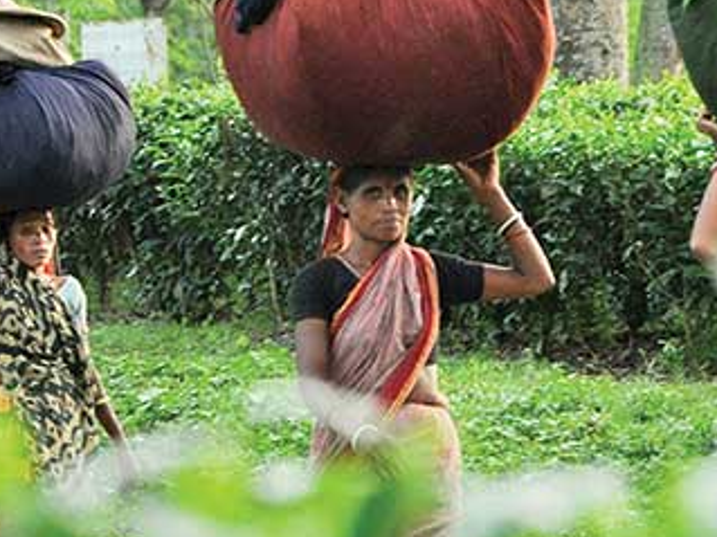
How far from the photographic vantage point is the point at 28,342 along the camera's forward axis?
1147cm

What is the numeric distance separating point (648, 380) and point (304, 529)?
16179 mm

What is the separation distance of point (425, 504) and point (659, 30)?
31.4 m

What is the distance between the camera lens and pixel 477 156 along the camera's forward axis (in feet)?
30.2

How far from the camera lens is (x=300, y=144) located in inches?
355

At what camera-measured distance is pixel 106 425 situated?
11889 millimetres

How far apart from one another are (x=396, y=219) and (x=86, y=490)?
639cm

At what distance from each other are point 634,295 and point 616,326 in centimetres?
20

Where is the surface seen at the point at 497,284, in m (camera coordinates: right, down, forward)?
(0.31, 0.04, 9.46)

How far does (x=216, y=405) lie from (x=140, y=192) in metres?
7.47

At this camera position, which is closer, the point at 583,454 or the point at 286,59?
the point at 286,59

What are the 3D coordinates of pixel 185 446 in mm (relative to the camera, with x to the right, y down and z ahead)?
(-96, 98, 2342)

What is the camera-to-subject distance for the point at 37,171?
11.2m

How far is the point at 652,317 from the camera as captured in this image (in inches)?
765

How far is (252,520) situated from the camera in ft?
6.89

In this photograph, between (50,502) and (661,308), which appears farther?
(661,308)

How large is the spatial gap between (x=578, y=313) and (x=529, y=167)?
0.73 metres

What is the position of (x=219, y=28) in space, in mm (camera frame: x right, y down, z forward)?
(-308, -531, 9312)

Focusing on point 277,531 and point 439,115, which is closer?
point 277,531

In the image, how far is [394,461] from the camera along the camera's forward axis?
8.77 ft

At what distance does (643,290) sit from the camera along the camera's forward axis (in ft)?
64.1

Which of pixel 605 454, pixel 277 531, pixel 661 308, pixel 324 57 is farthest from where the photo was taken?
pixel 661 308

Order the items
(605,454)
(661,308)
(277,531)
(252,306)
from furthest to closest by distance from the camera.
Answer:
(252,306), (661,308), (605,454), (277,531)
